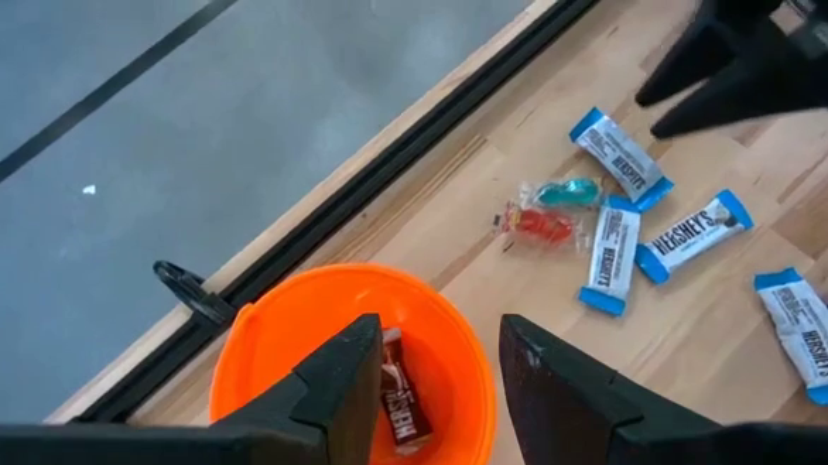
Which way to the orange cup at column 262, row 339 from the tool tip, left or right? The answer is left.
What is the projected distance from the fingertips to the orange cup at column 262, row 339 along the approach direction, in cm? Roughly 13.6 centimeters.
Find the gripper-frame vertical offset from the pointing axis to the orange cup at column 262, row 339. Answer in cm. You'd move 8.0 centimeters down.
